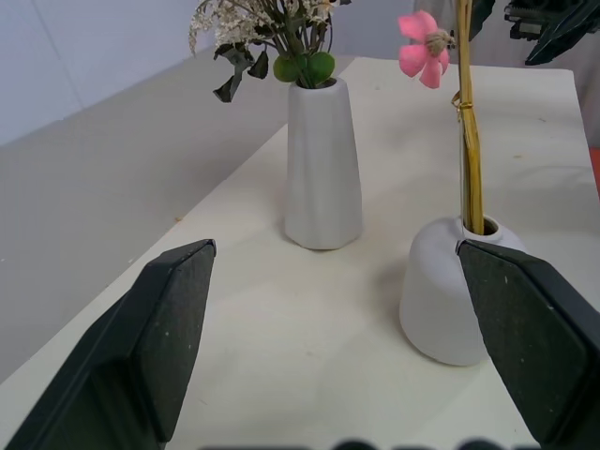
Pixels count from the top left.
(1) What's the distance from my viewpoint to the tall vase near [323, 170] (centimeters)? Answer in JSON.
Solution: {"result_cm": 30.1}
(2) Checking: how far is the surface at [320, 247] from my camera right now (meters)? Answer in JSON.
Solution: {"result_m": 0.337}
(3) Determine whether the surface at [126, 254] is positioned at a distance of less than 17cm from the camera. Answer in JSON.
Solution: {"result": false}
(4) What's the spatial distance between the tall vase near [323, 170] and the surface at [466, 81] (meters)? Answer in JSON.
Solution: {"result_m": 0.140}
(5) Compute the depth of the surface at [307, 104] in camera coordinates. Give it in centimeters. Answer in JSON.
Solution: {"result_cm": 27.2}
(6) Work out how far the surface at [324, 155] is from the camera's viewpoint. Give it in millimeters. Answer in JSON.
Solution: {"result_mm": 294}
